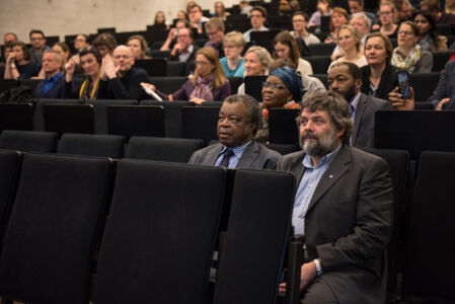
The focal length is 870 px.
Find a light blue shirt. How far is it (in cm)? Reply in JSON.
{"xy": [308, 188], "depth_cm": 399.9}
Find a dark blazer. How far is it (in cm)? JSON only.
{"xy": [245, 161], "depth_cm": 444.7}
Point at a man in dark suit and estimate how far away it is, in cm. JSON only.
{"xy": [237, 138], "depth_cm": 452.0}
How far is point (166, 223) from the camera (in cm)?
362.0
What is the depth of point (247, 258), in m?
3.498
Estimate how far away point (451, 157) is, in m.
4.075
